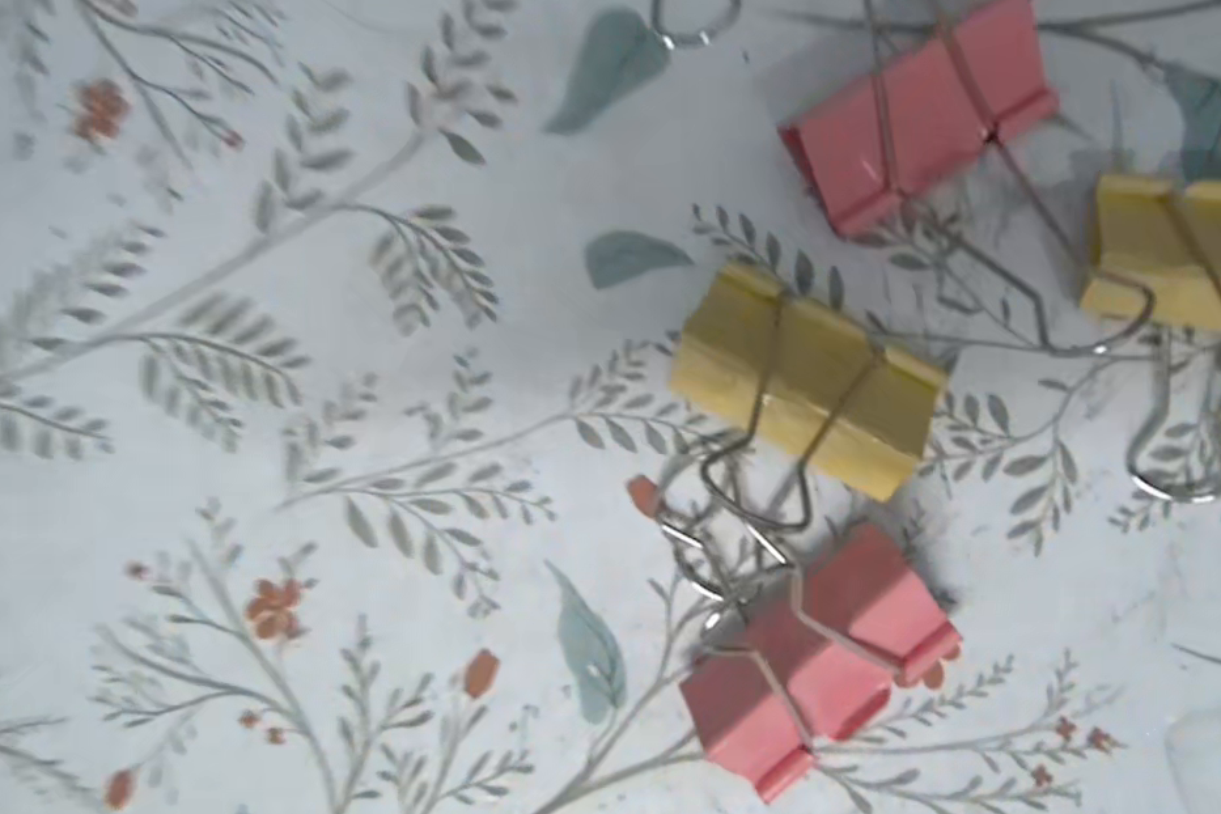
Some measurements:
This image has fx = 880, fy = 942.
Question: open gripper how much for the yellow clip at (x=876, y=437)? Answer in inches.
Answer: Around 1.2 in across.

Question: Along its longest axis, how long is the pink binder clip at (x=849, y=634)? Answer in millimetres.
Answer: That's around 51 mm.

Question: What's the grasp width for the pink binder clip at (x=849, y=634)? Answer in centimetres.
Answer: Looks like 2.9 cm.

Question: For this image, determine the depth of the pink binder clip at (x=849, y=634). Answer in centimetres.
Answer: Roughly 16.9 cm.

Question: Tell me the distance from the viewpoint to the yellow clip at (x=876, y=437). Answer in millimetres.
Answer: Roughly 168 mm.

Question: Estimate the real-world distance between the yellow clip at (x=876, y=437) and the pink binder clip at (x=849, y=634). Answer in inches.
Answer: Around 1.4 in.

